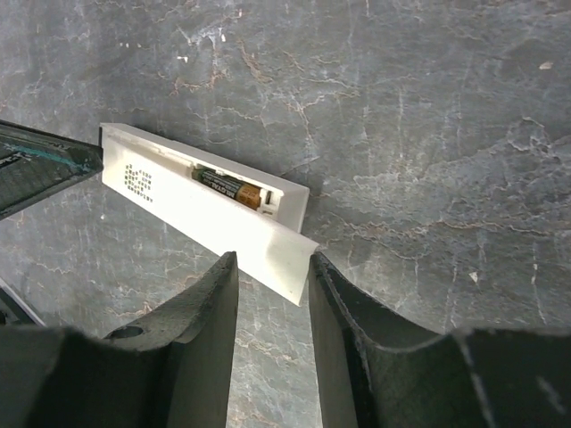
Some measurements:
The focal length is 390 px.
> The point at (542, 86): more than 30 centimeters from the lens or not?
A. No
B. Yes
A
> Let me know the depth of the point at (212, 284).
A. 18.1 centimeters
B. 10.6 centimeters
B
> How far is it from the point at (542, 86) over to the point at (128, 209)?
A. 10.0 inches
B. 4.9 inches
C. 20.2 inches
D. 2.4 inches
A
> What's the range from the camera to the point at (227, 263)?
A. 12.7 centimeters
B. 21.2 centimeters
A
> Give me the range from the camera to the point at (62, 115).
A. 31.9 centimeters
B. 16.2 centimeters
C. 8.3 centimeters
A
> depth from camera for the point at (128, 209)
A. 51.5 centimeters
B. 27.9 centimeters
B
